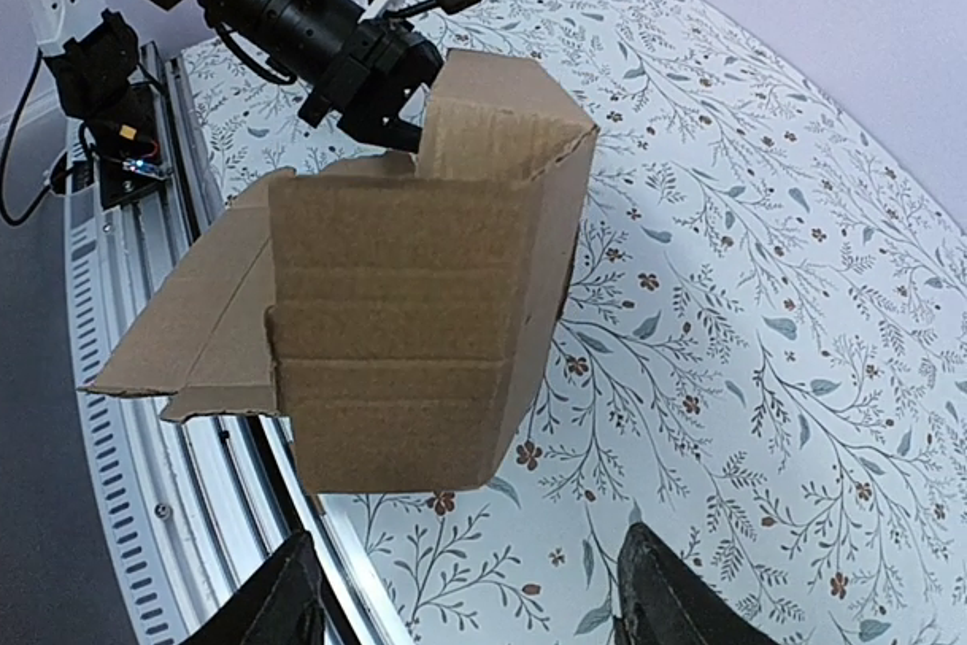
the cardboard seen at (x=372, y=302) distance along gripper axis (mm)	32
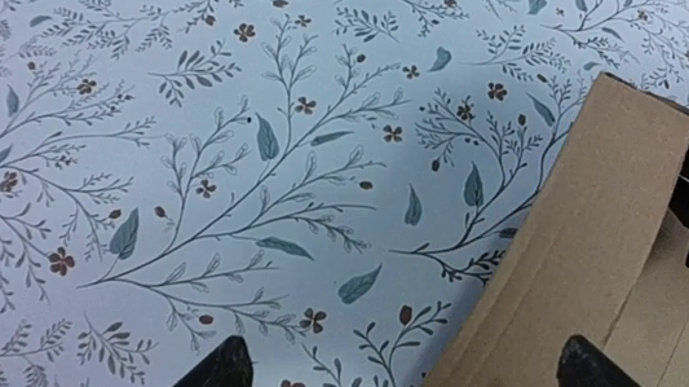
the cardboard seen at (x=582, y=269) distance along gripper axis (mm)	50
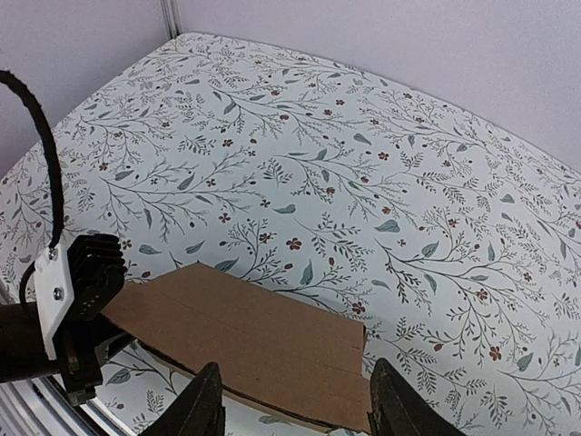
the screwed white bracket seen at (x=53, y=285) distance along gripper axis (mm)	41
